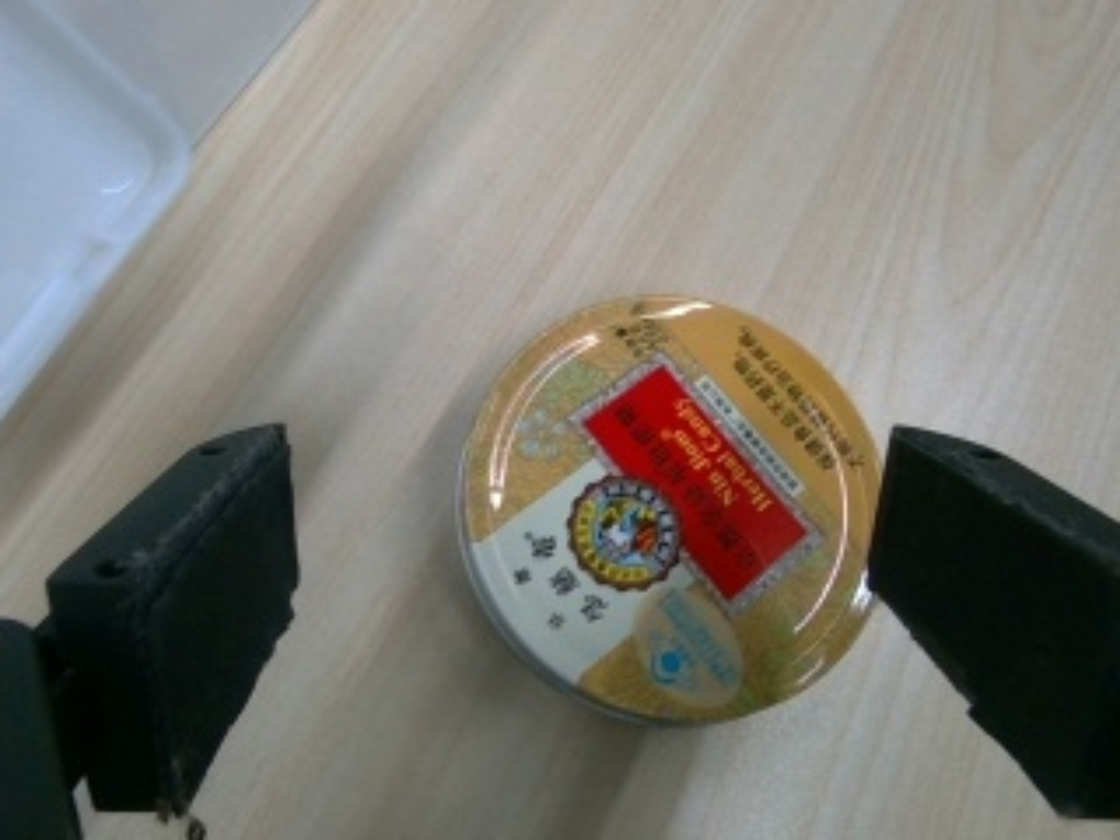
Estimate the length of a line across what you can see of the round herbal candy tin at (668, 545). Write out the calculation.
True size ≈ 6.9 cm
Edges: (668, 299), (668, 722)
Size in pixels = 722 - 299 = 423 px
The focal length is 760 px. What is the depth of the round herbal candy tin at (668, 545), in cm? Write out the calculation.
Distance = focal length * true size / size in pixels = 760 * 6.9 / 423 = 12.4 cm
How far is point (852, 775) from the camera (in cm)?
13.3
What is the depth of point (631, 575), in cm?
11.6
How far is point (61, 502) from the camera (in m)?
0.137
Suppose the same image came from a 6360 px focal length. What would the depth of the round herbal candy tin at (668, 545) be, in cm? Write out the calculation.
Distance = focal length * true size / size in pixels = 6360 * 6.9 / 423 = 103.7 cm
